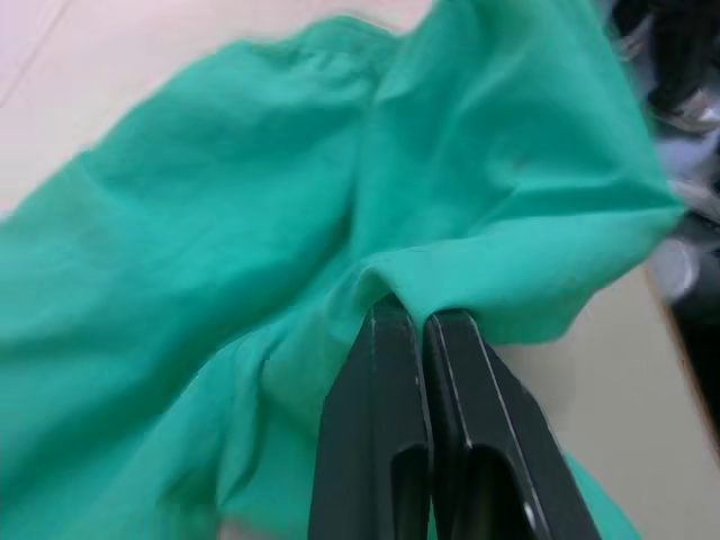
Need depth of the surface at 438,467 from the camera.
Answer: 62 millimetres
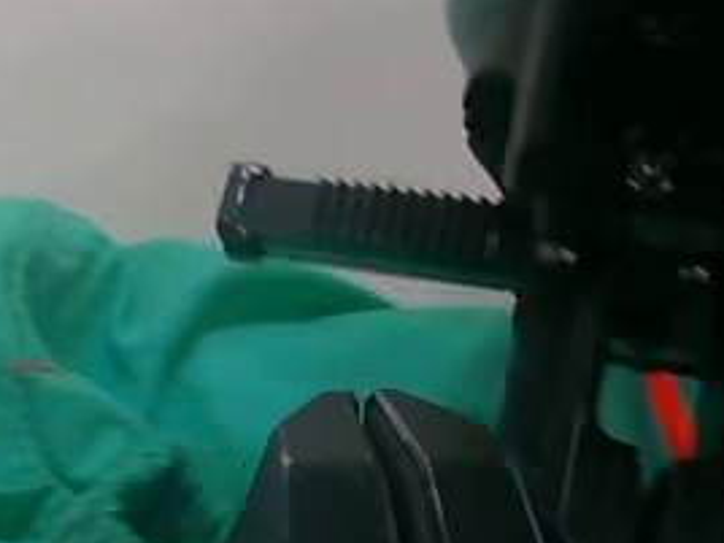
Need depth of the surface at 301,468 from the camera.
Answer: 75 millimetres
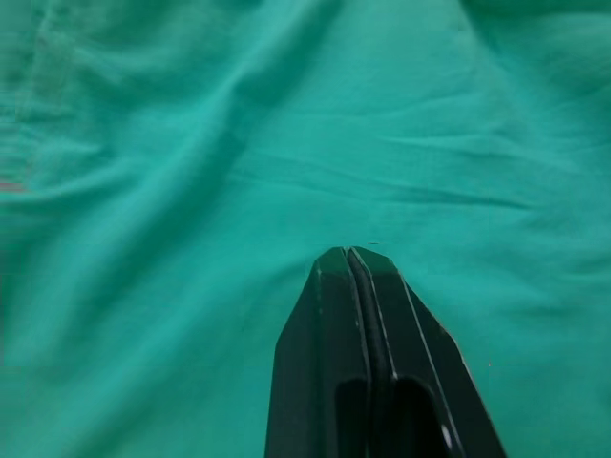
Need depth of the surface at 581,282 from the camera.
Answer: 90 millimetres
